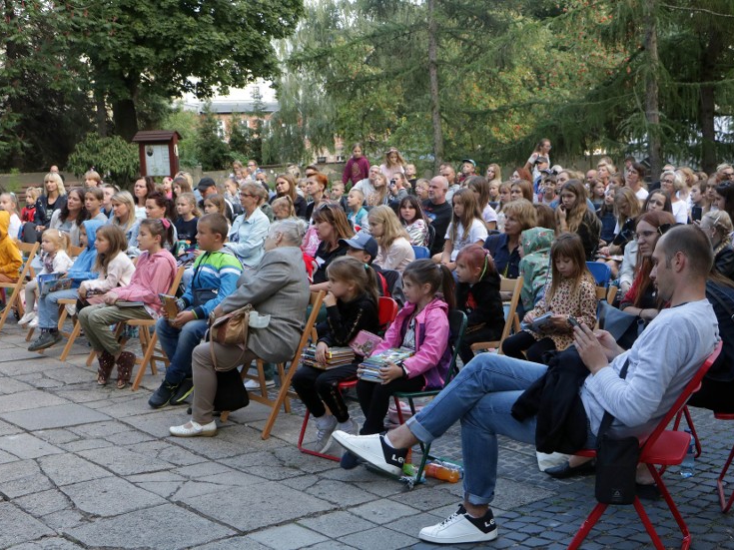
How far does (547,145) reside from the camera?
48.6 feet

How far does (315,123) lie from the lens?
129 feet

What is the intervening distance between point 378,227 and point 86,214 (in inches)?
169

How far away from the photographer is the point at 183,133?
153 ft

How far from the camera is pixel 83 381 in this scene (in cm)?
790

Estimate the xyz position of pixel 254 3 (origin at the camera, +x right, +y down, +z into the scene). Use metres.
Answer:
(-3.12, -7.51, 24.75)

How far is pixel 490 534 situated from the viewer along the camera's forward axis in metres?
4.17

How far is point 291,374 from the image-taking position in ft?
20.1

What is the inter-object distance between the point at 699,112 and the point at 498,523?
1443cm

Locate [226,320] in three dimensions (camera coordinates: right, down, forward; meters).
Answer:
(-0.92, 0.30, 5.84)

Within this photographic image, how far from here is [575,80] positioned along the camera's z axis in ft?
95.9

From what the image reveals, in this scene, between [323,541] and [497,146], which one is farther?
[497,146]

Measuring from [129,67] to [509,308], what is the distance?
19.0m

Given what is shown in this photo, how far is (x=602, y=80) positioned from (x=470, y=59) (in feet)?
16.4

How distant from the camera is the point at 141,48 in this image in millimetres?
22826

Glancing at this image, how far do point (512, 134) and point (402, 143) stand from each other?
247 inches

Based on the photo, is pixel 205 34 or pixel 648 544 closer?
pixel 648 544

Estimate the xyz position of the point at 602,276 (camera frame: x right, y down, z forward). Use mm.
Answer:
(1772, 15, 6718)

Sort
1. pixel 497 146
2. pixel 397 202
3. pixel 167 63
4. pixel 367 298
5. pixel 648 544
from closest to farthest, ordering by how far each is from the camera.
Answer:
pixel 648 544
pixel 367 298
pixel 397 202
pixel 497 146
pixel 167 63

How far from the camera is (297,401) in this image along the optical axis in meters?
7.01

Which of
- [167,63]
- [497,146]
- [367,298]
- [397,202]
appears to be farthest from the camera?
[167,63]

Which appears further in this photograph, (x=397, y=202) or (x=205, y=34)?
(x=205, y=34)

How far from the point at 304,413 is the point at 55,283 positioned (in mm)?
3658
